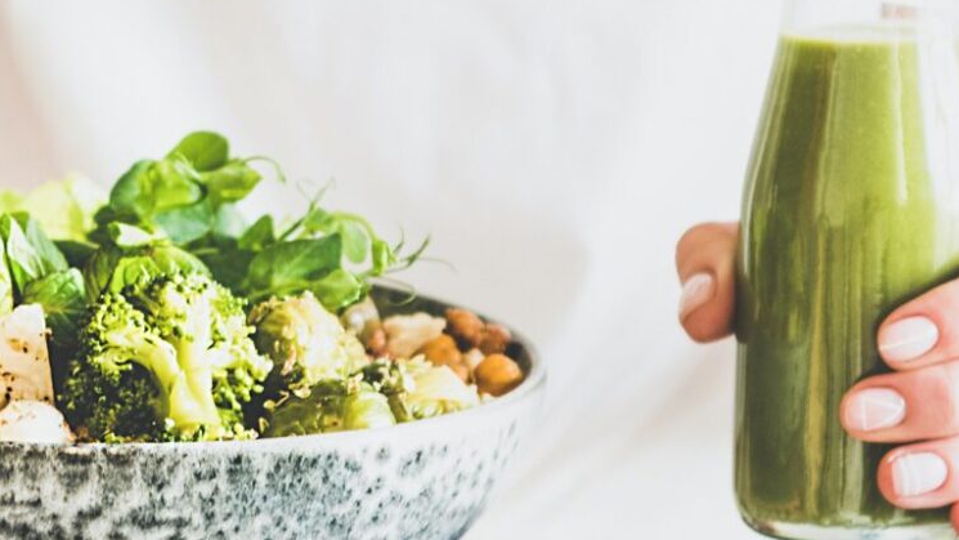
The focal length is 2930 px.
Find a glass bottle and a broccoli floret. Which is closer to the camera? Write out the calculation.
Glass bottle: pixel (855, 195), depth ≈ 74.2 cm
Broccoli floret: pixel (164, 353), depth ≈ 65.7 cm
Compare the depths: 65.7 < 74.2
Answer: broccoli floret
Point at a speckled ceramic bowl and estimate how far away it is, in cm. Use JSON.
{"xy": [45, 507], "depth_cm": 63.5}
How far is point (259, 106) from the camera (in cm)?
87.4
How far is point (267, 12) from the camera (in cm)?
86.1
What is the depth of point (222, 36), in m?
0.87
